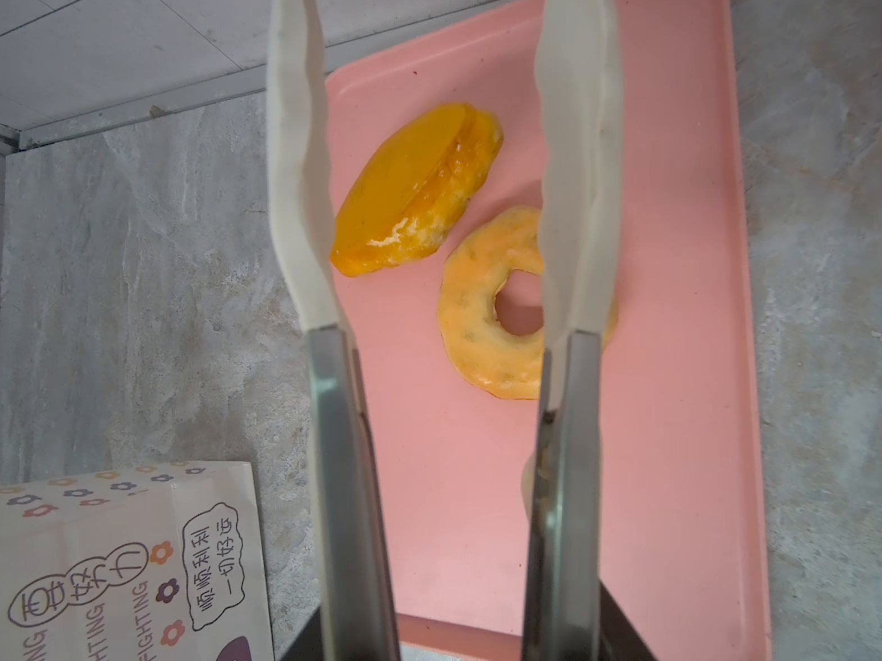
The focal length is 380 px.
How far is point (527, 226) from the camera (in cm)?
21.1
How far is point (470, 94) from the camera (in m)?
0.25
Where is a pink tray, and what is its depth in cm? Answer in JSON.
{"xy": [674, 397], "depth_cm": 20.8}
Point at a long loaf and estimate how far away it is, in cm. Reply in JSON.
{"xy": [413, 192], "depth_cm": 20.1}
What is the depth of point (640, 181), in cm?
21.4
